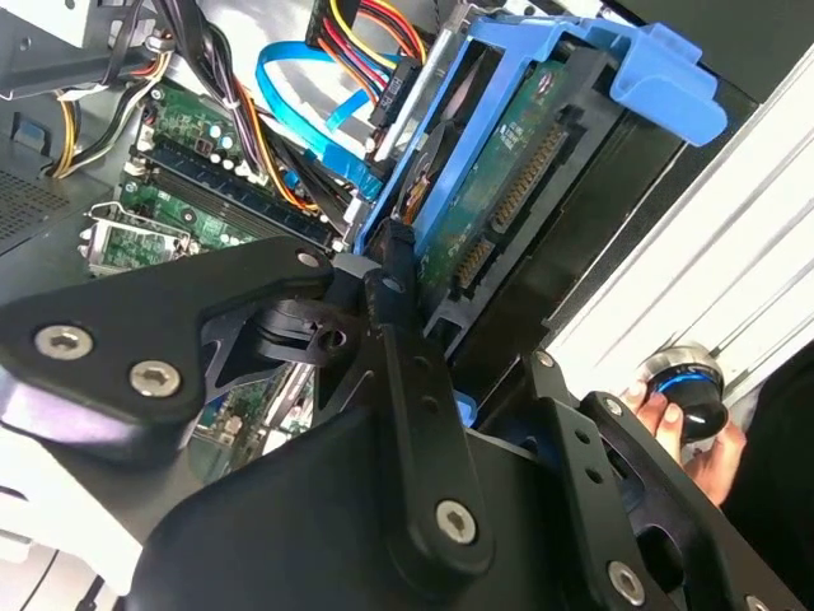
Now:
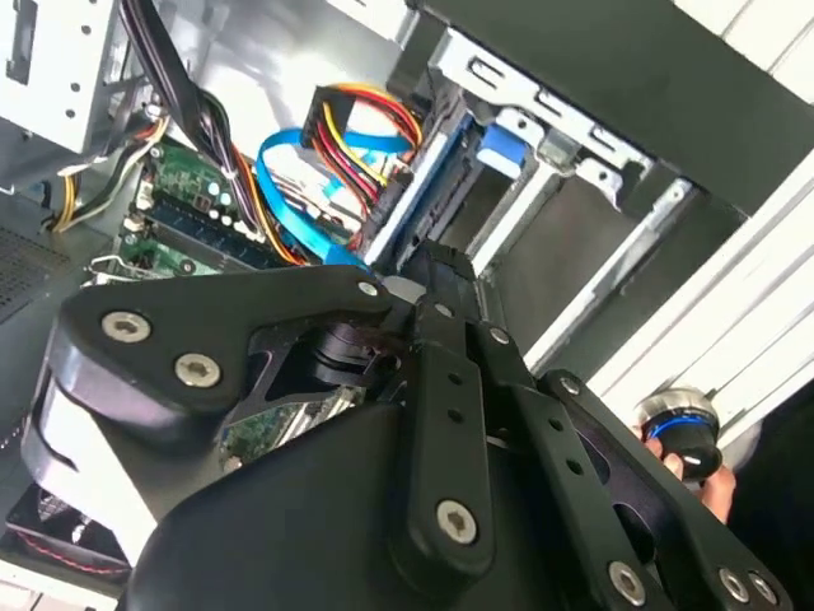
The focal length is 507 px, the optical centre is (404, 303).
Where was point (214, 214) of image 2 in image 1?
[215, 158]
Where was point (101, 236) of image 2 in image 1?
[101, 185]
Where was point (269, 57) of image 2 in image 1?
out of view
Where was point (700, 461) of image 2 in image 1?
[705, 420]
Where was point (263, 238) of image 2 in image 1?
[266, 179]
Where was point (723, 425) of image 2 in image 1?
[727, 383]
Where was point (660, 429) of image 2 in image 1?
[665, 387]
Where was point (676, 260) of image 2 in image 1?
[682, 157]
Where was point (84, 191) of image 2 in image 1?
[84, 138]
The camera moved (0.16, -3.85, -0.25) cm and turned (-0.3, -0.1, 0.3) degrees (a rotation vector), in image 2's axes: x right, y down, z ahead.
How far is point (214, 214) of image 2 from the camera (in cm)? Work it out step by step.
In image 1: (215, 158)
Lens distortion: small
Without the rotation = (215, 158) rotated by (0.3, 0.1, -0.3) degrees = (215, 156)
Disparity in y = 156 - 214 = -58 px
Pixels from centre = 156 - 303 = -147 px
Depth = (focal length * move down - pixels from centre * move ahead) / disparity = (507 * (-3.85) - (-147) * (-0.25)) / (-58) = (-1951.95 - 36.75) / (-58) = -1988.7 / (-58) = 34.3 cm
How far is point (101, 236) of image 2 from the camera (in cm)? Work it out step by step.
In image 1: (101, 185)
Lens distortion: small
Without the rotation = (101, 185) rotated by (0.3, 0.1, -0.3) degrees = (101, 184)
Disparity in y = 184 - 236 = -52 px
Pixels from centre = 184 - 303 = -119 px
Depth = (focal length * move down - pixels from centre * move ahead) / disparity = (507 * (-3.85) - (-119) * (-0.25)) / (-52) = (-1951.95 - 29.75) / (-52) = -1981.7 / (-52) = 38.1 cm
